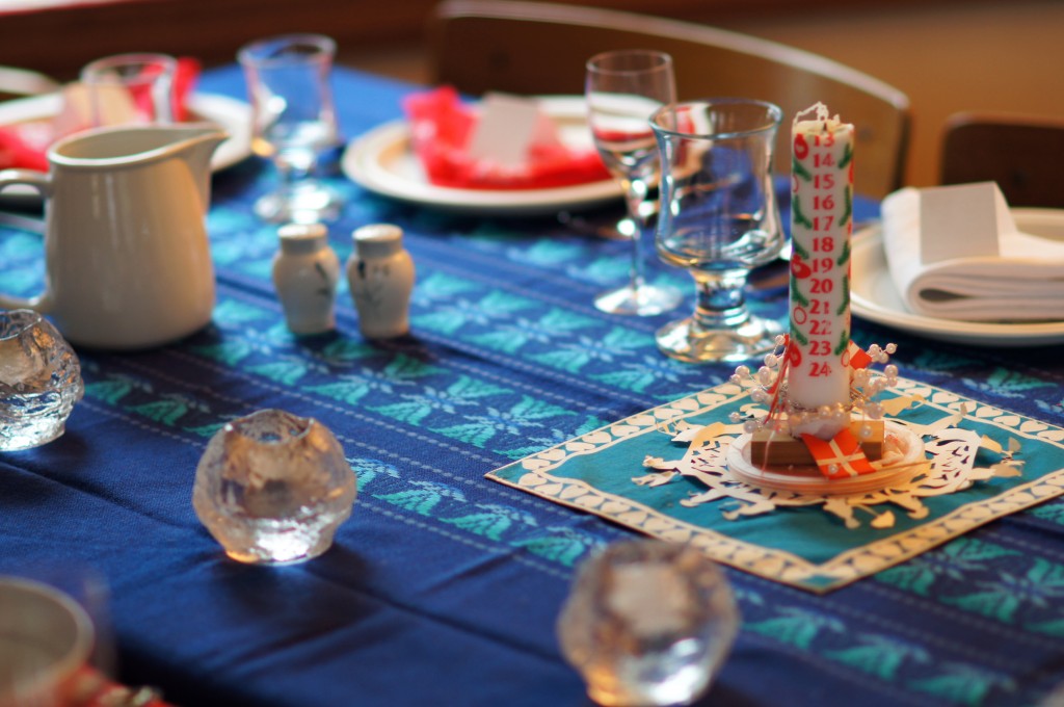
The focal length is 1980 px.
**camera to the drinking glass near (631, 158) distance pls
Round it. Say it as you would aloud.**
one hundred thirty-five centimetres

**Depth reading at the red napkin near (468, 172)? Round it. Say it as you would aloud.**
one hundred fifty-three centimetres

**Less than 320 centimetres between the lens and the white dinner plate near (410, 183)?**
yes

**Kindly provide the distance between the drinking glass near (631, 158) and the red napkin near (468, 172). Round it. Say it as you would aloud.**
twenty-one centimetres

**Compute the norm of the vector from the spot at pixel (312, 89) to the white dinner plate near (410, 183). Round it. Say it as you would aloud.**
eleven centimetres

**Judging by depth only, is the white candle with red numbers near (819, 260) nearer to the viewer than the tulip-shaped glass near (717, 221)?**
yes

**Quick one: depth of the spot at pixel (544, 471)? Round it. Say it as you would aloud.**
one hundred twelve centimetres

